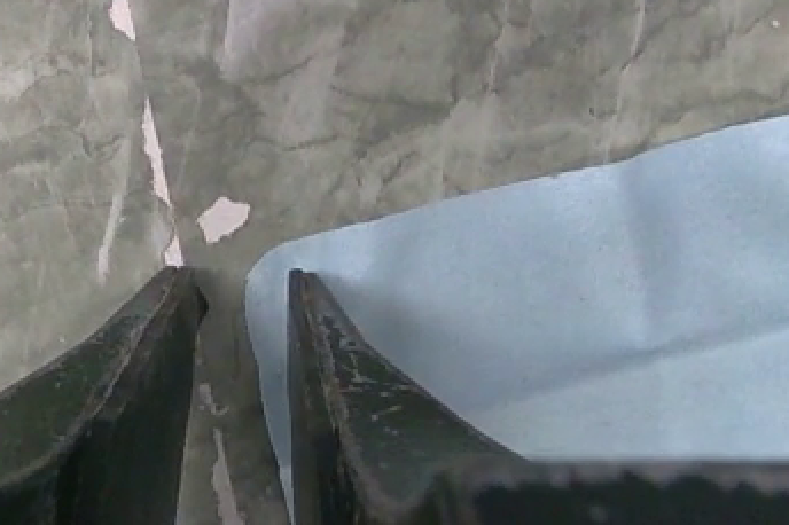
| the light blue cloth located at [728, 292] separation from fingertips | 8.2 centimeters. |
